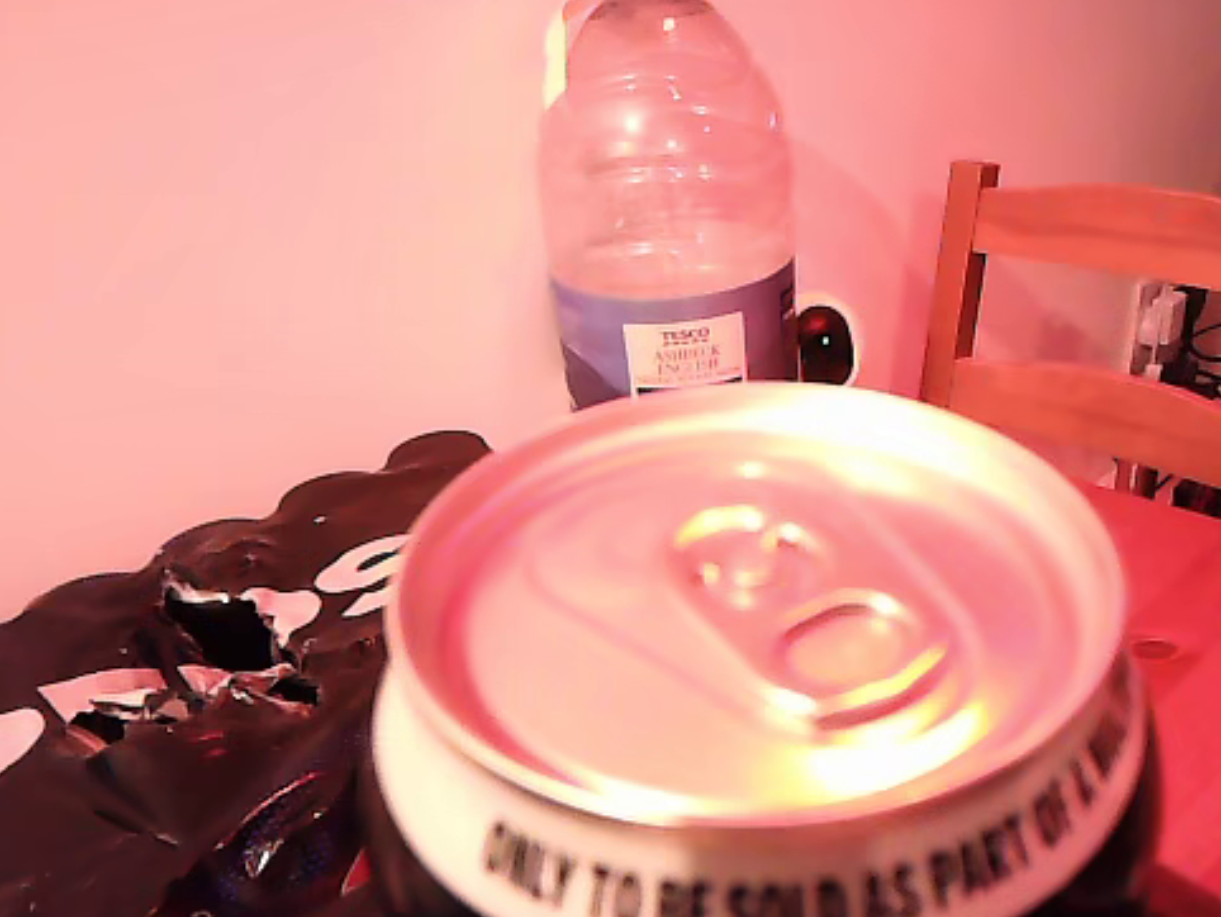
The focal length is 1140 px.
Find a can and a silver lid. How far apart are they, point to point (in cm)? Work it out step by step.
Can: at (763, 804), depth ≈ 6.9 cm
Silver lid: at (718, 606), depth ≈ 8.3 cm
Difference in the image plane ≈ 1.2 cm
Depth difference = 8.3 - 6.9 = 1.4 cm
Total distance = √(difference in the image plane² + depth difference²) = √(1.2² + 1.4²) = 1.8 cm
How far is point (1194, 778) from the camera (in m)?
0.546
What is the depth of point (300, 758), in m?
0.419
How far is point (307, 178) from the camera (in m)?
0.599
